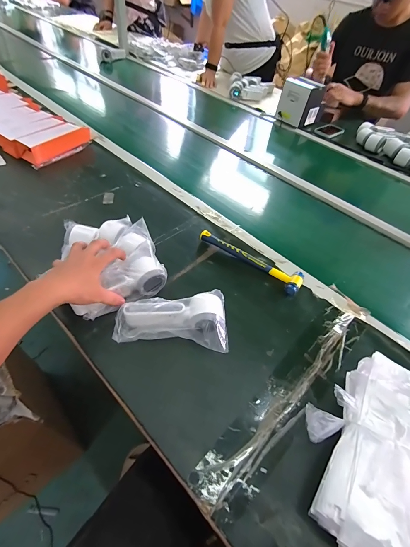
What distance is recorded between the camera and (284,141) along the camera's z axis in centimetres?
117.2

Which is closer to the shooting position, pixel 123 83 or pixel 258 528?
pixel 258 528

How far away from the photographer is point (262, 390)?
0.423 metres

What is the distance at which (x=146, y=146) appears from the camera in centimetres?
218.0

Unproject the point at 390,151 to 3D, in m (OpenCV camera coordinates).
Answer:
(0.687, -0.454, 1.000)

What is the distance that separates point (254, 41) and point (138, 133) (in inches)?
40.89

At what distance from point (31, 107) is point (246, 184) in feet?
6.939

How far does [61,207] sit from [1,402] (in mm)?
601

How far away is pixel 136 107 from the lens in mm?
1976

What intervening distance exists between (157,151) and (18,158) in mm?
1524

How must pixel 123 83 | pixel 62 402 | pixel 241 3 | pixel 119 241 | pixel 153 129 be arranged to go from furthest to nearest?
pixel 153 129, pixel 123 83, pixel 241 3, pixel 62 402, pixel 119 241

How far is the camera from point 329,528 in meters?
0.303

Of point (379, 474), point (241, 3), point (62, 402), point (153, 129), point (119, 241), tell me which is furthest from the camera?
point (153, 129)

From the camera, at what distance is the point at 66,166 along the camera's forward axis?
80.1 cm

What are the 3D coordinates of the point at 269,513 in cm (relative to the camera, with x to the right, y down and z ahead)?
(8.0, 29.8, 33.5)

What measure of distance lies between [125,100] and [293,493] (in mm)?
2286

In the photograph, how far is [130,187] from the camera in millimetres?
746

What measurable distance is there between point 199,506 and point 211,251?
1.454ft

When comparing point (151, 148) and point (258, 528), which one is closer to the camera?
point (258, 528)

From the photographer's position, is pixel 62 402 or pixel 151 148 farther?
pixel 151 148

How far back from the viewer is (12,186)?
0.674 meters

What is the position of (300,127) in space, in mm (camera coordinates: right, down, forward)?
(398, -609, 1125)

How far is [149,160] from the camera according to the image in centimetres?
223.6
